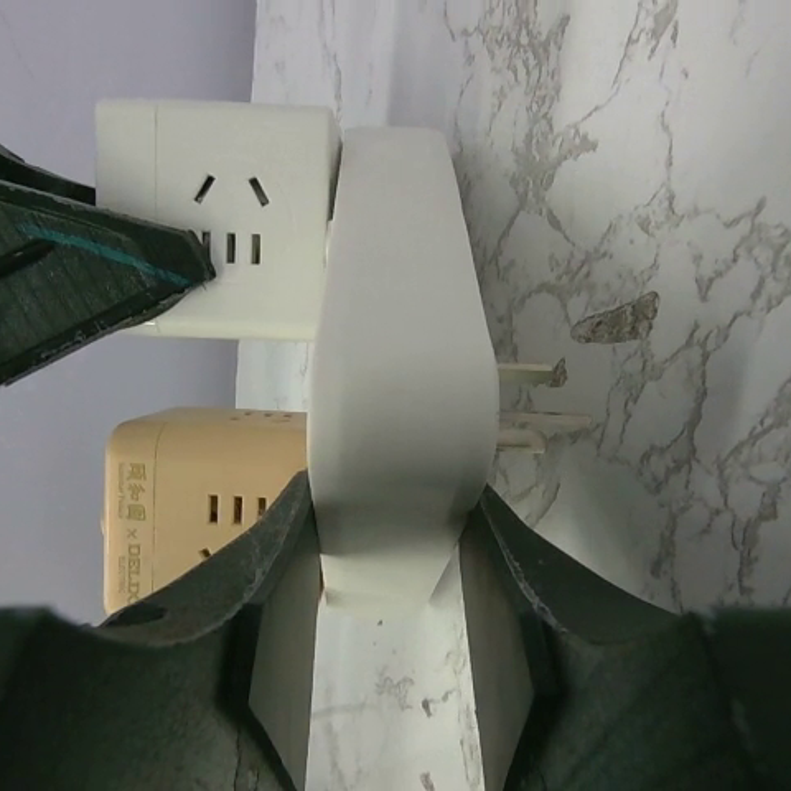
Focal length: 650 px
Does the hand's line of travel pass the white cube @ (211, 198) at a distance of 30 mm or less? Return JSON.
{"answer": false}
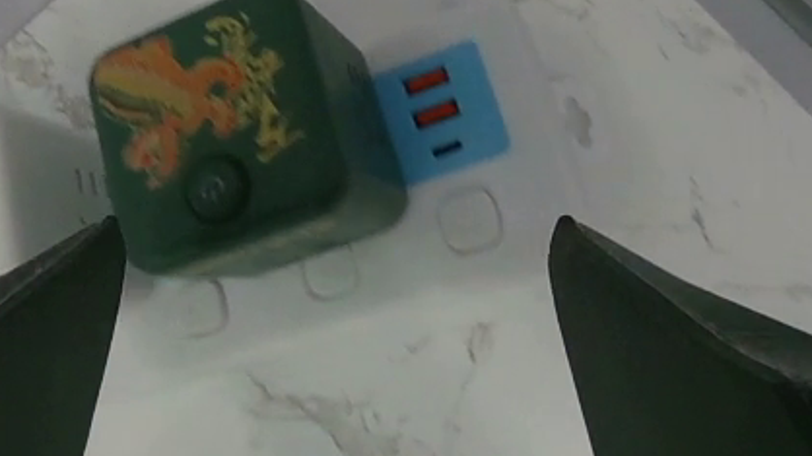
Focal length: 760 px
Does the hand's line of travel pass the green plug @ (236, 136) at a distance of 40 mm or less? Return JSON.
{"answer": true}
